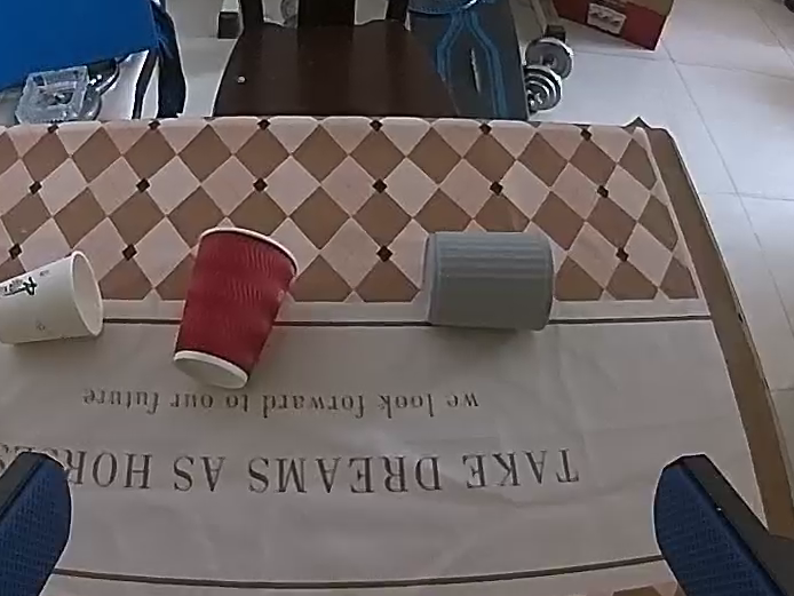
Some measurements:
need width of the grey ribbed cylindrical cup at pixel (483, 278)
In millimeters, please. Best guess: 106mm.
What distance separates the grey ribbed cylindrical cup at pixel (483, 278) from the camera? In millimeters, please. The depth is 572mm.
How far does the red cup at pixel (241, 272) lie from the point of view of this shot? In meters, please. 0.561m or so.
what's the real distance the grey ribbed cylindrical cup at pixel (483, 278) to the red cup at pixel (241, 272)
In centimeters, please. roughly 19.6cm
